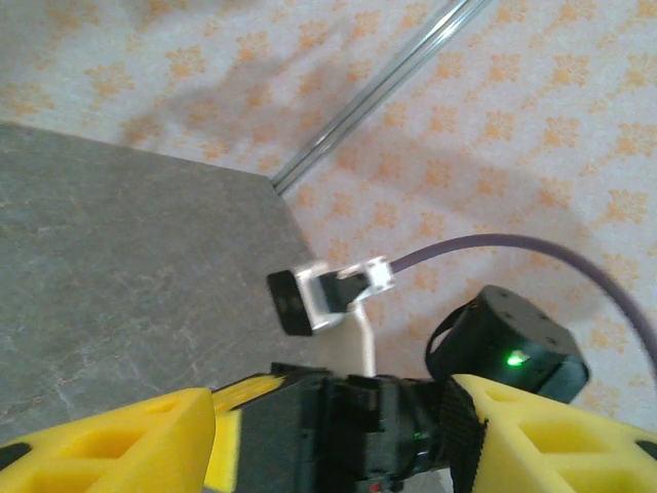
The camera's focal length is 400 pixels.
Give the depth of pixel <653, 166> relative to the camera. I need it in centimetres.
~55.5 centimetres.
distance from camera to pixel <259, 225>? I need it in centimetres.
~72.7 centimetres.
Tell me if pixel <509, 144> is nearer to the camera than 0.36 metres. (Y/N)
N.
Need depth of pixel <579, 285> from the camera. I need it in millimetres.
~603 millimetres.
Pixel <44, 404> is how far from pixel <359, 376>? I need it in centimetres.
~28.5 centimetres.
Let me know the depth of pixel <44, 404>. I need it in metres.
~0.333 metres.
